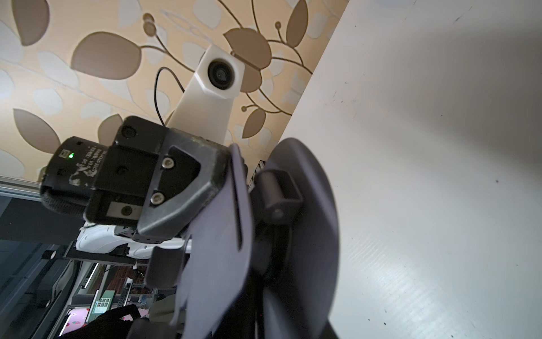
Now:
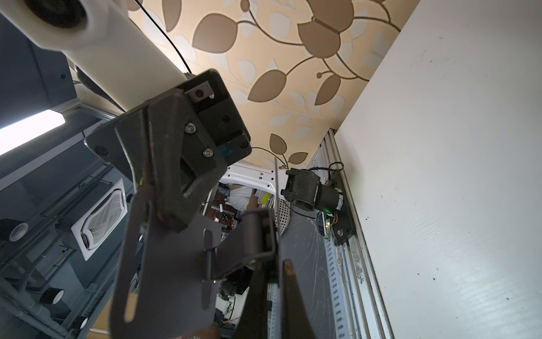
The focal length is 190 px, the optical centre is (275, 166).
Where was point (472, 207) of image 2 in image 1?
[402, 241]
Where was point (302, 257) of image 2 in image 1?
hidden
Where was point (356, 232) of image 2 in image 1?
hidden
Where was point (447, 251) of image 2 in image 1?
[391, 290]
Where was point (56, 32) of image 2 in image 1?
moved
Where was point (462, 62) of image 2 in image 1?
[366, 105]
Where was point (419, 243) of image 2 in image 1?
[363, 283]
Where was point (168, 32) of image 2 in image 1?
[26, 46]
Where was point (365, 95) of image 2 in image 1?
[289, 129]
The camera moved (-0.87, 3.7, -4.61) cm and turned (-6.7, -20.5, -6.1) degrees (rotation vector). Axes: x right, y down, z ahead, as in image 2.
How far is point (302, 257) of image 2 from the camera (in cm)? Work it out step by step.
In image 1: hidden, so can't triangulate
Depth by eye ≈ 57.6 cm
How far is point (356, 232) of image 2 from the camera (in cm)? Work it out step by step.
In image 1: hidden, so can't triangulate
Depth by eye ≈ 39.5 cm
